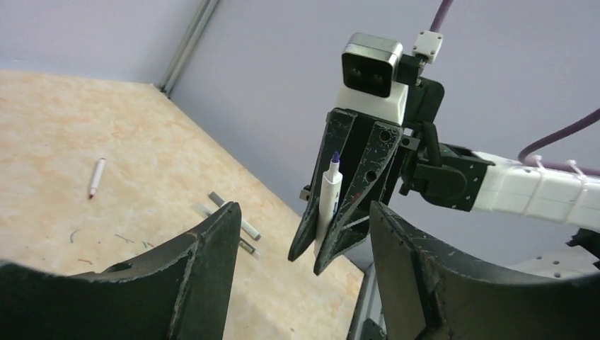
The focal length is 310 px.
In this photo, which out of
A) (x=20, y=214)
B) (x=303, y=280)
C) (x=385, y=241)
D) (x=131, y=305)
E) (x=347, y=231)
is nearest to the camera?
(x=131, y=305)

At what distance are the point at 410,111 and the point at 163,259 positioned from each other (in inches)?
11.13

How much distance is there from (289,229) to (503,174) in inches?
16.70

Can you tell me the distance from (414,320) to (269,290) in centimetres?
42.1

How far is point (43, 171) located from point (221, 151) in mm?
367

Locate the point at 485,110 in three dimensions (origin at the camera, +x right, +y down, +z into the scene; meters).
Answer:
(0.373, -0.124, 0.629)

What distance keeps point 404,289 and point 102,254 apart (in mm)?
377

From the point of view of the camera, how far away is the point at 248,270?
479 mm

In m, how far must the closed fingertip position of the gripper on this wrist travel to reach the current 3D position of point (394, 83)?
0.147

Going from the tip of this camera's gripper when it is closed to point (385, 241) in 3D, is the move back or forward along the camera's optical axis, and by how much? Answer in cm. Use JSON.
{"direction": "back", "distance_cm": 3.1}

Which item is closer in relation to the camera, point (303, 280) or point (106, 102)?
point (303, 280)

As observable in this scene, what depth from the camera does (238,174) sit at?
0.693m

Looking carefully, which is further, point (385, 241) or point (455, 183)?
point (455, 183)

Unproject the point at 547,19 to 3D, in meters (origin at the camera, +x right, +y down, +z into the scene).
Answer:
(0.458, -0.284, 0.570)

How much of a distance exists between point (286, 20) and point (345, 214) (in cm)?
64.4

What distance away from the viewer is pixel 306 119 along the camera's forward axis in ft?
2.477

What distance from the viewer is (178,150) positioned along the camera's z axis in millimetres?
620

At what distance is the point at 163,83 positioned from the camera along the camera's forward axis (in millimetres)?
841

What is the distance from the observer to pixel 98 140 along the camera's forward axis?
0.499 meters

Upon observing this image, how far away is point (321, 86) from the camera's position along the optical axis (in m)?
0.729

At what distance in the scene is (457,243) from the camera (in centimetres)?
69.3

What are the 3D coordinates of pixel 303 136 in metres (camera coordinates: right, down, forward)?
(-0.005, -0.084, 0.765)

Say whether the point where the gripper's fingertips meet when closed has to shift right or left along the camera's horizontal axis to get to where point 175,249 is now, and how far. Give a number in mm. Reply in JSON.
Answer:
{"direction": "left", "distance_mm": 37}

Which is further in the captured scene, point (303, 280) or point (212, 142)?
point (212, 142)

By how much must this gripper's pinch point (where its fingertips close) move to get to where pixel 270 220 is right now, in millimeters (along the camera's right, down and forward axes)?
(-71, 84, 479)

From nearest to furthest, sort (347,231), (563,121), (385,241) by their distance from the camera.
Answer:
(385,241)
(347,231)
(563,121)

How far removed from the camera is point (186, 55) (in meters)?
0.813
